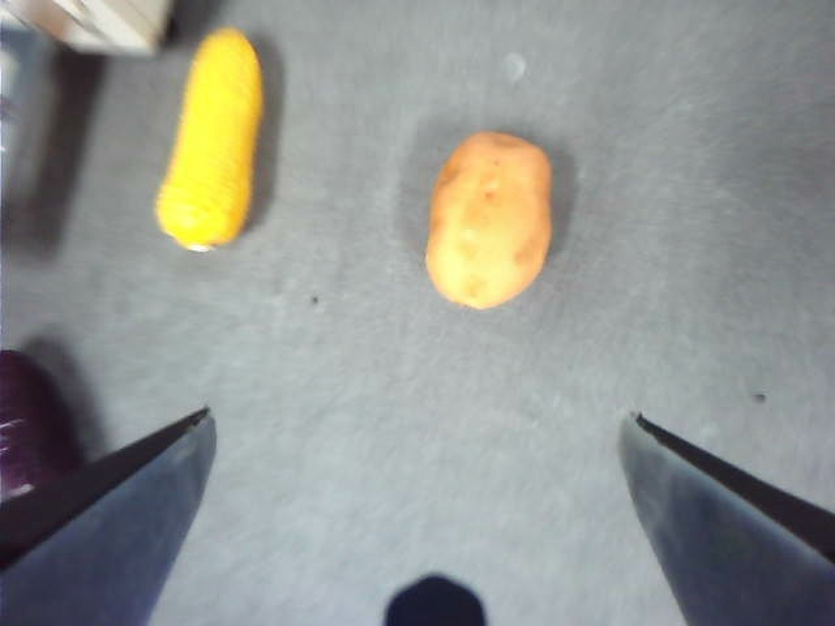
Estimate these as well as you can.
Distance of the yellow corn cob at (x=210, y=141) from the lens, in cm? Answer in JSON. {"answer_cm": 32.9}
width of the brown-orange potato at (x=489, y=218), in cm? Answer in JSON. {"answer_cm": 6.2}
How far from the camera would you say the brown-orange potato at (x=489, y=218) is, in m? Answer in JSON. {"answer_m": 0.284}
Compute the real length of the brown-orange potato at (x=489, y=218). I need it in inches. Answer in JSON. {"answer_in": 3.5}
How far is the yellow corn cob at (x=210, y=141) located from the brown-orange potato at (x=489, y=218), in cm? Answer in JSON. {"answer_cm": 16.5}
